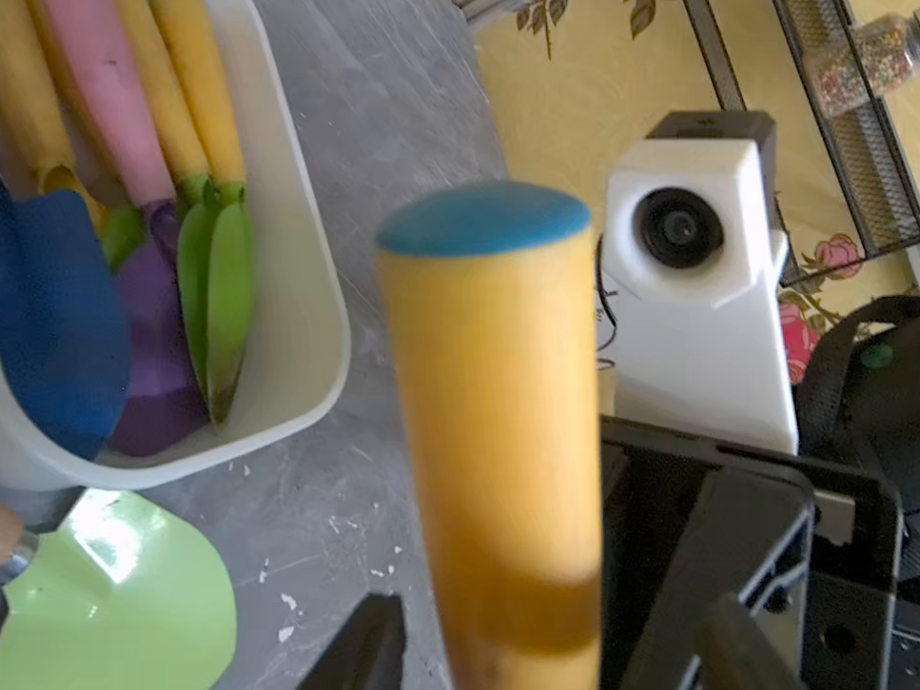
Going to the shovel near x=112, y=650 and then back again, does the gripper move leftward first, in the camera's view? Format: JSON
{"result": "yes"}
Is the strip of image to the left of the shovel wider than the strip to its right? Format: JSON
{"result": "no"}
